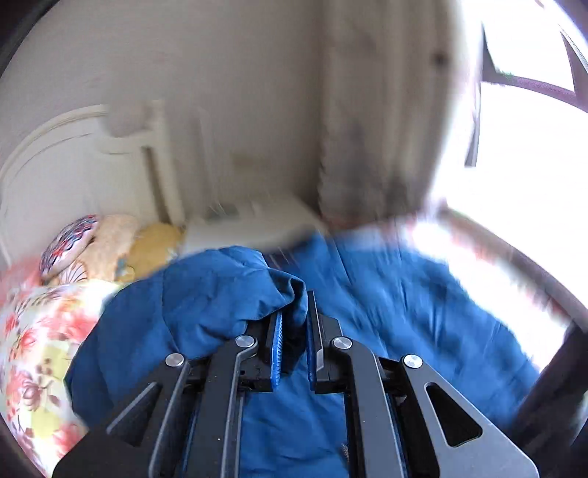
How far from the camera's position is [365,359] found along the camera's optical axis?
0.209ft

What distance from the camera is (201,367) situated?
2.48 inches

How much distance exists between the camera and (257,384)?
61mm

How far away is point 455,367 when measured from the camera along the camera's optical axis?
0.172m

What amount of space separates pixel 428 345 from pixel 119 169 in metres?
1.111

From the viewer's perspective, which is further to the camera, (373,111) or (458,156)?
(373,111)

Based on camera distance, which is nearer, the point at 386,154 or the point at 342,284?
the point at 342,284

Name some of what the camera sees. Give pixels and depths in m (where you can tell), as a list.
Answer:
- bright window (514, 146)
- white headboard (73, 154)
- pale nightstand (250, 227): 0.810 m
- curtain (368, 128): 0.678 m
- floral bedspread (33, 349)
- large blue garment (404, 312): 0.254 m

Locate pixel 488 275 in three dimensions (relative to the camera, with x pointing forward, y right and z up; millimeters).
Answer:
(316, 370, -61)

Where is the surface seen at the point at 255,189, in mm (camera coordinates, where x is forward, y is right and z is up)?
(1003, -183, 246)

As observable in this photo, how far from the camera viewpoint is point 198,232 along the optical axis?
80.8 cm

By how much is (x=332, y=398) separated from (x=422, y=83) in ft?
1.942

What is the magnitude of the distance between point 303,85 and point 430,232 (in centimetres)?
81.8

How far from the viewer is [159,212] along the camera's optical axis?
866mm

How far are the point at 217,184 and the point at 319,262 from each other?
0.757 metres

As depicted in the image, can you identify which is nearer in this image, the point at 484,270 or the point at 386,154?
the point at 484,270

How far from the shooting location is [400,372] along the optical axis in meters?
0.059

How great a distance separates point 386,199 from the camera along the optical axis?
648 mm
